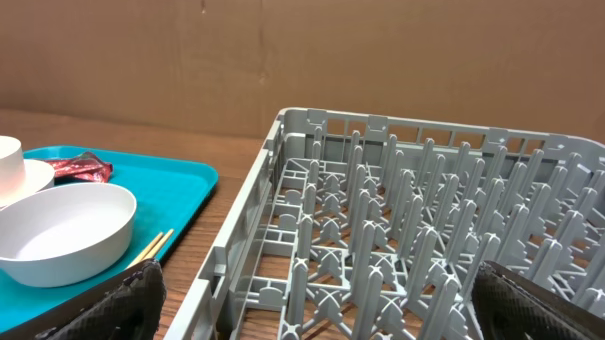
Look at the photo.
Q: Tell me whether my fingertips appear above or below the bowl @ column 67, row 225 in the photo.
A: Below
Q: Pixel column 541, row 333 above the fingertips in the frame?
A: No
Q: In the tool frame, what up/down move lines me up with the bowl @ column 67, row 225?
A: Down by 138 mm
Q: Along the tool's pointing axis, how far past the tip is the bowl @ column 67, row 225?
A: Around 211 mm
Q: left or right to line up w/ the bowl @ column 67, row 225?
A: Left
